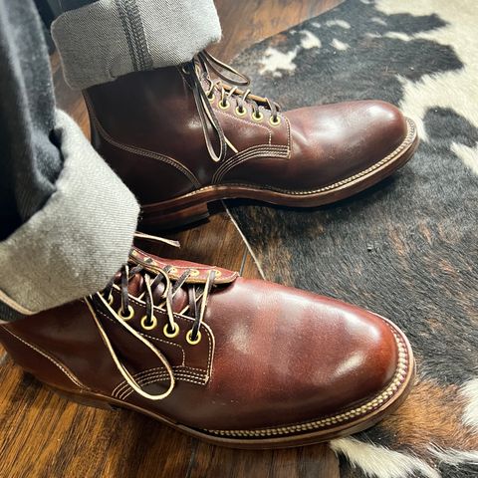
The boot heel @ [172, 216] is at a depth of seventy-three centimetres.
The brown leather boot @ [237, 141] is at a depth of seventy centimetres.
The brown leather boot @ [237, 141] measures eleven centimetres across.
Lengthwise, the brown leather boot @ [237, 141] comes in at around twenty-nine centimetres.
